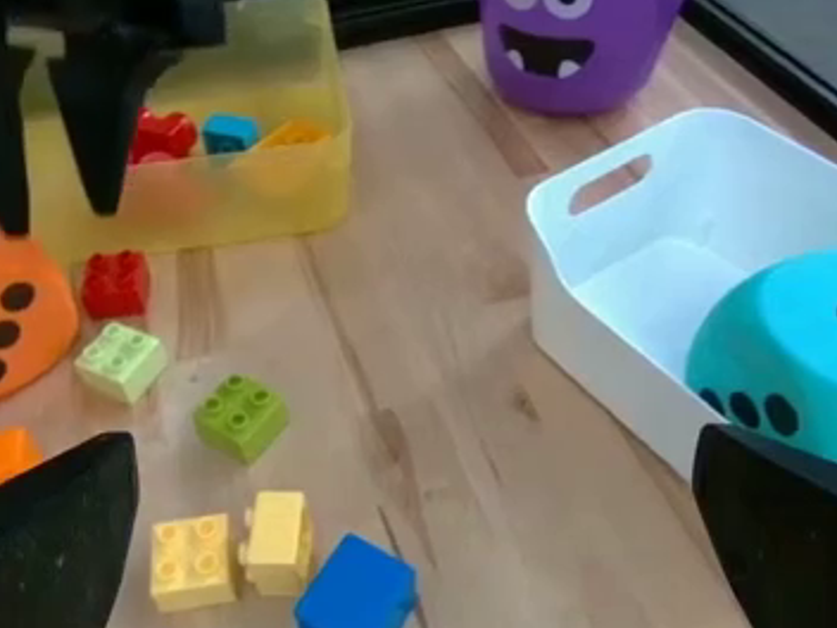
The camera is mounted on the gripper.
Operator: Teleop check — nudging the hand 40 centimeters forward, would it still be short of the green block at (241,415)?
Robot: No.
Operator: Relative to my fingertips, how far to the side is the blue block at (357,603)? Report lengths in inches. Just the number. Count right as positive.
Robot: -0.5
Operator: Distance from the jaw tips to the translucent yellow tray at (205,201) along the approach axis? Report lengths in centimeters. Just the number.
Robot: 34.3
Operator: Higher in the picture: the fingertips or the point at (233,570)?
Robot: The fingertips.
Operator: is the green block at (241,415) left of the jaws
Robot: Yes.
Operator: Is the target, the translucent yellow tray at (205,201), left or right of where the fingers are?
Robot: left
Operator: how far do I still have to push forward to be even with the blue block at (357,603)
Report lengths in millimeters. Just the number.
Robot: 137
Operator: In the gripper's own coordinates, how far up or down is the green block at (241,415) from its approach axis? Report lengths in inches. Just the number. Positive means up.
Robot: -4.1
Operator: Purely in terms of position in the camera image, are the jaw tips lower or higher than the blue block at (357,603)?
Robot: Higher.
